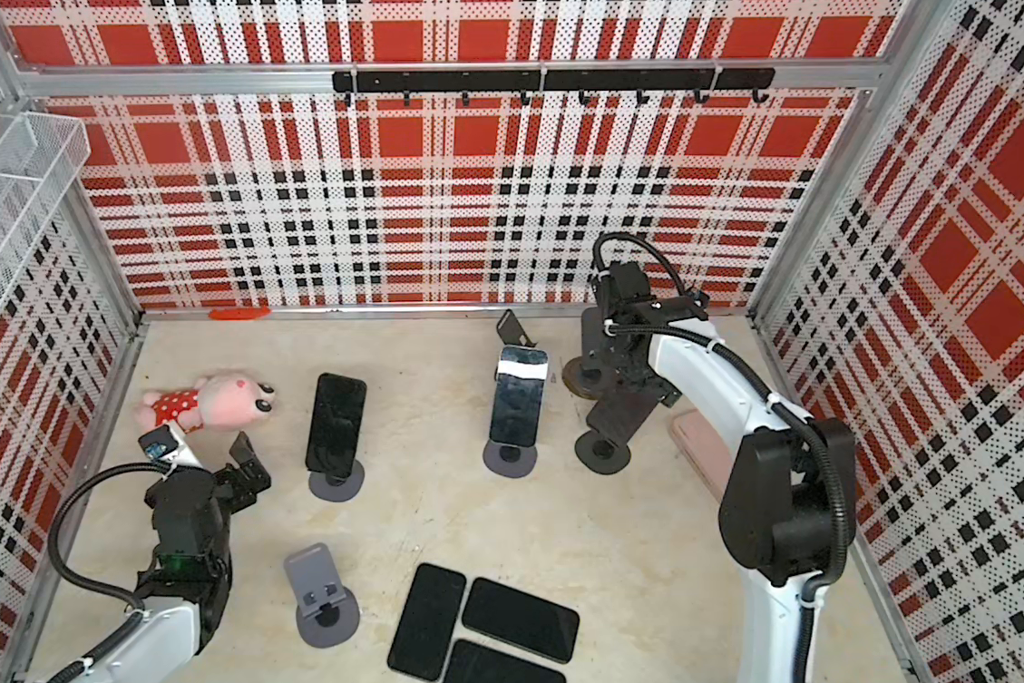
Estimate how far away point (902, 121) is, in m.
0.917
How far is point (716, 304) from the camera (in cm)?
126.1
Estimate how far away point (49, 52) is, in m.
0.894
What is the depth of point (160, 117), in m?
0.977
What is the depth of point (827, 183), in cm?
103.0
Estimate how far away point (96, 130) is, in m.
0.984
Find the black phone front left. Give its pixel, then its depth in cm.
(432, 601), 88.3 cm
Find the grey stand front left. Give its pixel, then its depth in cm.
(326, 618), 87.3 cm
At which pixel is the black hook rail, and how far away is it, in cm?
(581, 81), 89.3 cm
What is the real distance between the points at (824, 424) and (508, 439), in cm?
46.9
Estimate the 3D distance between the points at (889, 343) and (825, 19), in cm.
44.7
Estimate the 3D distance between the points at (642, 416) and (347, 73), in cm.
62.6
